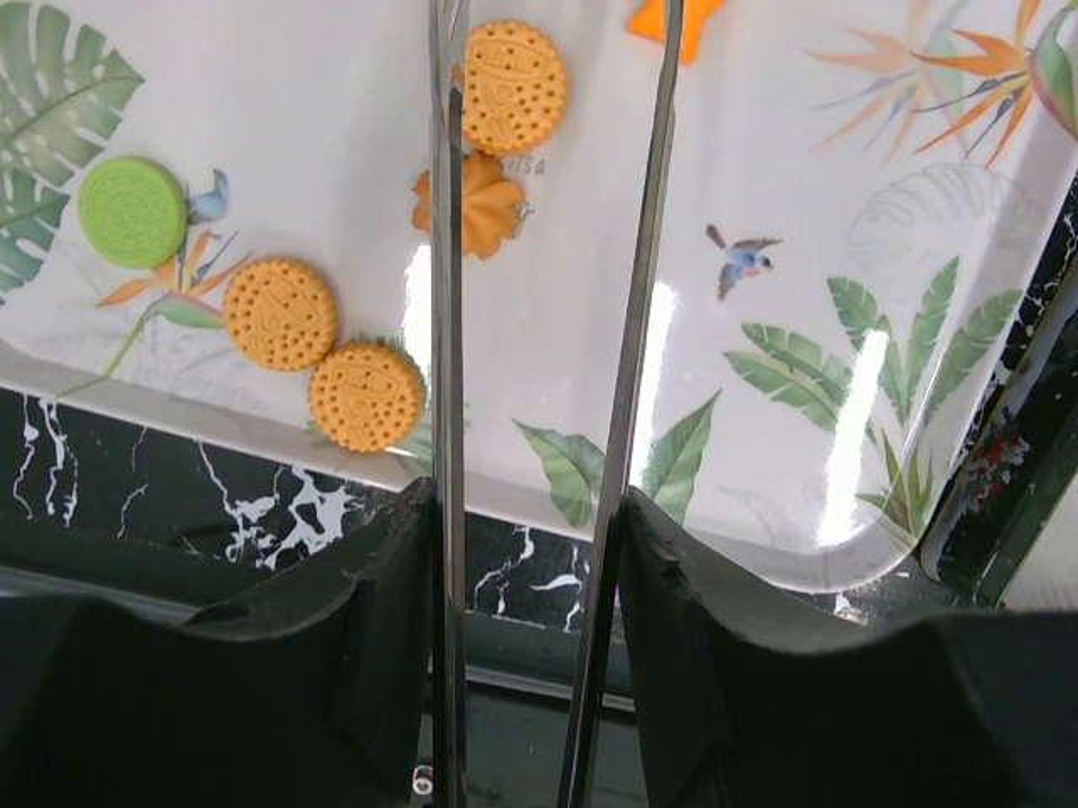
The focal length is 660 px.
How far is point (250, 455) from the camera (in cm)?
30.4
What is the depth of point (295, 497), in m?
0.307
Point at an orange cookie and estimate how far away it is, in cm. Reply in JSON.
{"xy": [278, 303], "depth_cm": 26.8}
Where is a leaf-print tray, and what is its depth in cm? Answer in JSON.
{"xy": [873, 160], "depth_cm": 26.0}
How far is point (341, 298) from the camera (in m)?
0.277
